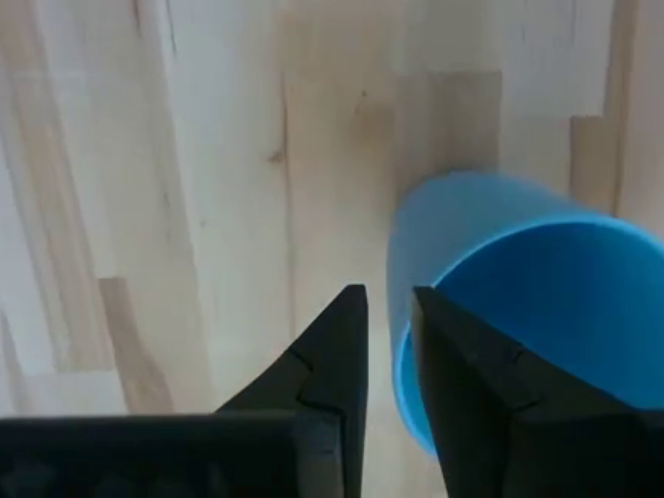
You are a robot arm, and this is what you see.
> distance from fingertips to the blue cup? Roughly is fine.
8 centimeters away.
